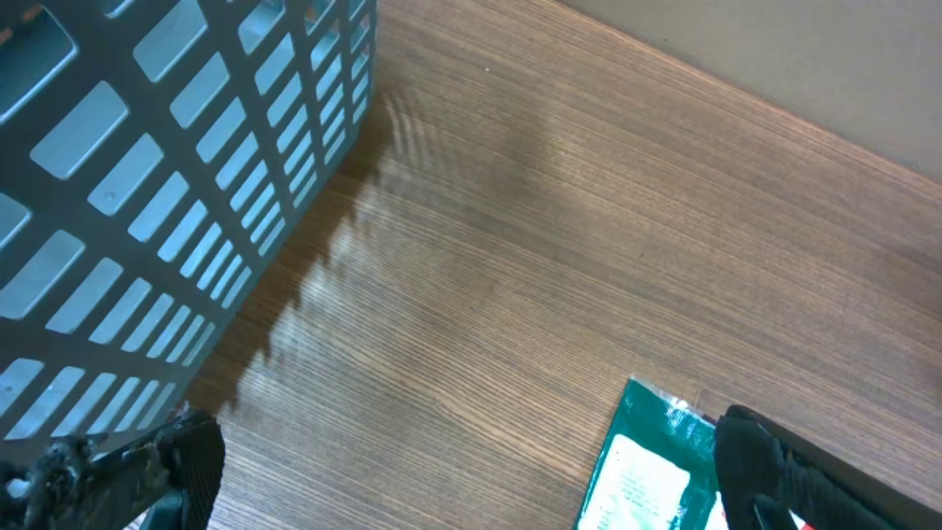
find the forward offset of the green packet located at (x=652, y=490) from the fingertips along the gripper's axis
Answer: 13.7 centimetres
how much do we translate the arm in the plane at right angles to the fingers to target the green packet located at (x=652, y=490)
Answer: 11.4 centimetres right and 18.8 centimetres down
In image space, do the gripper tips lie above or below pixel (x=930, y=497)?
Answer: above
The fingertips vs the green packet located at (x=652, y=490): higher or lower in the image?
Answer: higher
